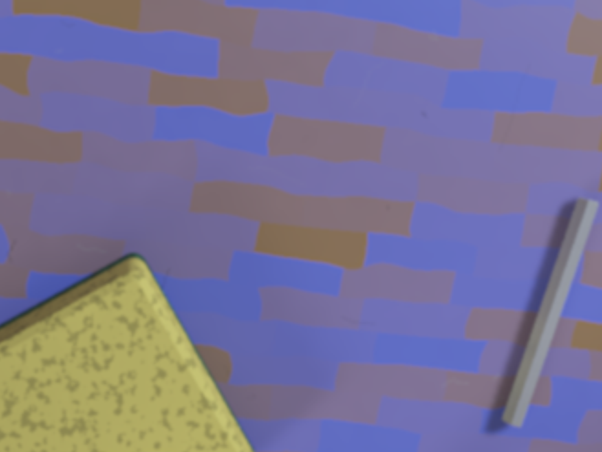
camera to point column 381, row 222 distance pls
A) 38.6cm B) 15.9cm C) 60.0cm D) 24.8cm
D
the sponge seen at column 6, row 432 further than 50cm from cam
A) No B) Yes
A
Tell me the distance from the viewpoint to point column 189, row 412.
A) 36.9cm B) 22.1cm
B
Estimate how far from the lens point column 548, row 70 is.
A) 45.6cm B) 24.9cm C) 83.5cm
B
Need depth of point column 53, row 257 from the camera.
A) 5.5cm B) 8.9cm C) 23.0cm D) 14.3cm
C
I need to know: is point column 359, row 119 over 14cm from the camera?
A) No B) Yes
B
